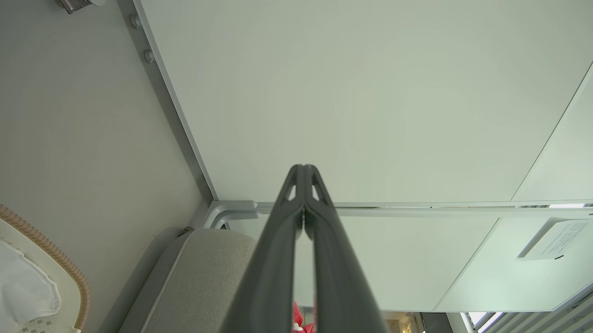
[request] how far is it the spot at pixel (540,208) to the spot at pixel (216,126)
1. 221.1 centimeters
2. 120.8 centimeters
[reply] 2
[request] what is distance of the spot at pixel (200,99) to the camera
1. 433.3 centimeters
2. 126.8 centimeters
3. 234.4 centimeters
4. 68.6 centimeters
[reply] 4
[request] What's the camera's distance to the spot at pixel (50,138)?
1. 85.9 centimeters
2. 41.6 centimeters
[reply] 2
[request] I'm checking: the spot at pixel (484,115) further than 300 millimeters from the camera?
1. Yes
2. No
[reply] 1
